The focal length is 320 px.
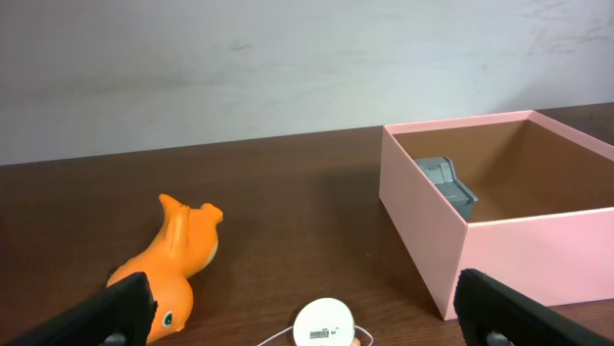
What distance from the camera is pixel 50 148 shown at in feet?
1.929

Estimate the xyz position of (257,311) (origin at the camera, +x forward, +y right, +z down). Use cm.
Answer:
(28.5, -4.5, 12.5)

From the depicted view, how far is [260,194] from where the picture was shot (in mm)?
451

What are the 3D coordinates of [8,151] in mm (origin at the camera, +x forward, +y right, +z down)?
(581, -550, -40)

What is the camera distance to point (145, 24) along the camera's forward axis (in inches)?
20.11

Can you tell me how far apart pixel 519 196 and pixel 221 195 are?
40.0 cm

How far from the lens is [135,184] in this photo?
0.498 metres

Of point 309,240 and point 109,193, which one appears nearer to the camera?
point 309,240

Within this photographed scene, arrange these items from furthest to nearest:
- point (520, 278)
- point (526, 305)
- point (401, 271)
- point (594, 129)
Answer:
1. point (594, 129)
2. point (401, 271)
3. point (520, 278)
4. point (526, 305)

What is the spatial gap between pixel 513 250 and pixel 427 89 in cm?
44.1

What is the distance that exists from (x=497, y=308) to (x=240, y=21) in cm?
55.2

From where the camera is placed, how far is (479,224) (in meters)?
0.222

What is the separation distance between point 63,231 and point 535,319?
0.499m

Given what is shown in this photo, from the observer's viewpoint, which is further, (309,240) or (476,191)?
(476,191)

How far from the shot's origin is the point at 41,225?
41.9 centimetres

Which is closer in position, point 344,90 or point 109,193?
point 109,193

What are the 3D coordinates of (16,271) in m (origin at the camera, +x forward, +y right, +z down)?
(0.349, -0.322, 0.108)

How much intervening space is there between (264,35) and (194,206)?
0.306 meters

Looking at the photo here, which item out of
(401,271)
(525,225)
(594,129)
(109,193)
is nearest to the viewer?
(525,225)

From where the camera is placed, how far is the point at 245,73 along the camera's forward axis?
22.13 inches

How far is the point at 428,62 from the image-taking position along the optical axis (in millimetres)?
587

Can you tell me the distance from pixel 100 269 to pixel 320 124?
42.6cm

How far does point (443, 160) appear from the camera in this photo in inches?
13.83
